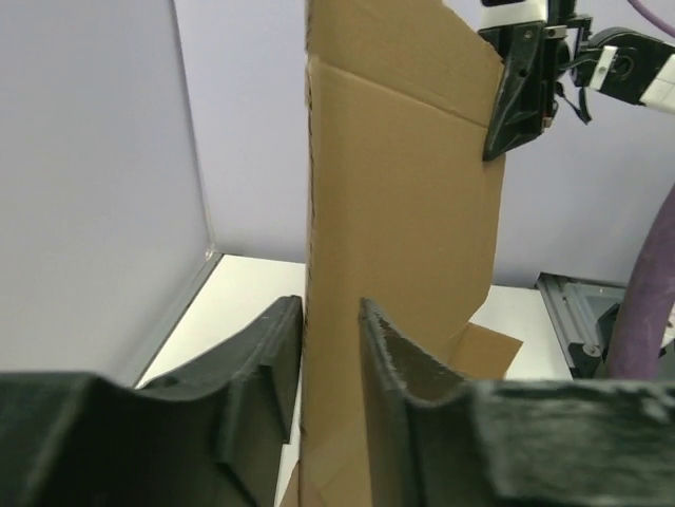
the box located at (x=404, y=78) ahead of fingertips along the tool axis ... 0.12 metres
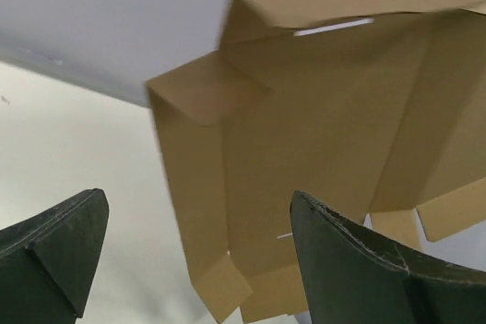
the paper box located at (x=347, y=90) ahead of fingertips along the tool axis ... 0.11 metres
